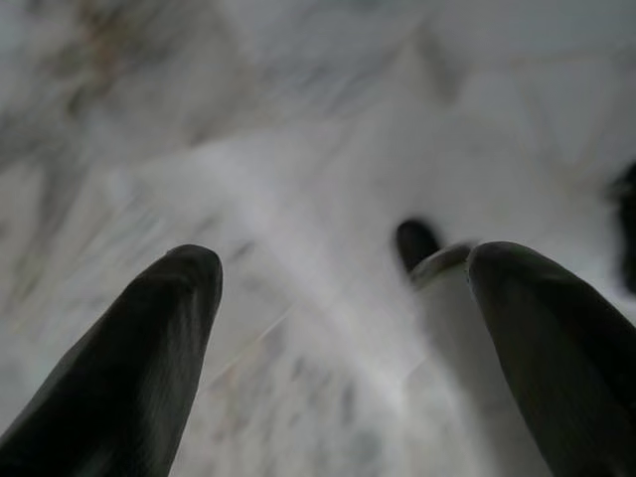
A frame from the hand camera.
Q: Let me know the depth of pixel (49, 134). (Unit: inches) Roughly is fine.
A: 33 inches.
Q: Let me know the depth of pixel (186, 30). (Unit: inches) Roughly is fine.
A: 28 inches.
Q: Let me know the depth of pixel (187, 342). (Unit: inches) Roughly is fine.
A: 3 inches.
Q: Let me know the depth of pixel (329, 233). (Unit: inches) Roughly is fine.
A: 24 inches.
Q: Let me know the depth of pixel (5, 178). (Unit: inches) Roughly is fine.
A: 33 inches.
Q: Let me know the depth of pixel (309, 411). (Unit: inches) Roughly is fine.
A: 26 inches.
